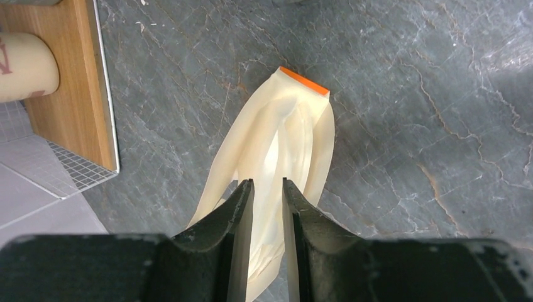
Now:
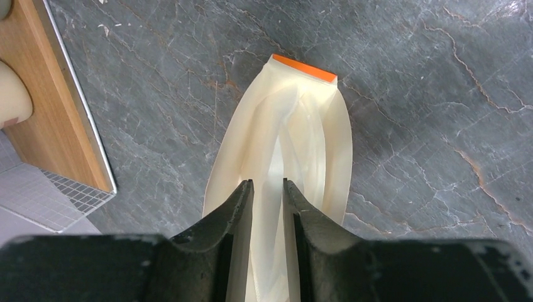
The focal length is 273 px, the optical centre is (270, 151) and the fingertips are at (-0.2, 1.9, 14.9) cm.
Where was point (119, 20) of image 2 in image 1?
[155, 20]
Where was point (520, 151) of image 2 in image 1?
[466, 171]
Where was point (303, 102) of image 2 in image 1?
[299, 109]
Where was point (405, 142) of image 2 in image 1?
[378, 153]
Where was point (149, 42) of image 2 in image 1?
[178, 42]
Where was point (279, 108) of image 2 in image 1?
[279, 111]
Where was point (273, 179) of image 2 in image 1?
[267, 175]
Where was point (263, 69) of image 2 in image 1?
[270, 78]
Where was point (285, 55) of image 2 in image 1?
[290, 68]
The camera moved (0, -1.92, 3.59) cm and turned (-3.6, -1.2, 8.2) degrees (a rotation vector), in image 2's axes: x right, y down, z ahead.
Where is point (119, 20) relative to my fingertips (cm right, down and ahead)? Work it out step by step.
In image 1: (155, 20)
Lens distortion: small
Without the rotation = (155, 20) rotated by (3.6, 1.2, -8.2) degrees = (139, 18)
Parallax in x = 139 − 119 = 20 px
Pixels from centre = 139 − 270 = -131 px
Depth = (focal length × move right − pixels from centre × move ahead) ÷ parallax = (273 × 0 − (-131) × 3.59) ÷ 20 = (0 − (-470.29)) ÷ 20 = 470.29 ÷ 20 = 23.5 cm
Right of the camera ≈ -13.3 cm
Down from the camera ≈ -11.5 cm
Offset = (right, down, depth) − fingertips = (-13.3, -11.5, 23.5) − (-0.2, 1.9, 14.9) = (-13.1, -13.4, 8.6) cm
Between the fingers? no
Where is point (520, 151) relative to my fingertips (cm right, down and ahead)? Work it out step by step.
In image 1: (466, 171)
Lens distortion: small
Without the rotation = (466, 171) rotated by (3.6, 1.2, -8.2) degrees = (475, 125)
Parallax in x = 475 − 520 = -45 px
Pixels from centre = 475 − 270 = 205 px
Depth = (focal length × move right − pixels from centre × move ahead) ÷ parallax = (273 × 0 − 205 × 3.59) ÷ (-45) = (0 − 735.95) ÷ (-45) = -735.95 ÷ (-45) = 16.4 cm
Right of the camera ≈ 15.2 cm
Down from the camera ≈ 0.0 cm
Offset = (right, down, depth) − fingertips = (15.2, 0.0, 16.4) − (-0.2, 1.9, 14.9) = (15.4, -1.9, 1.5) cm
Between the fingers? no
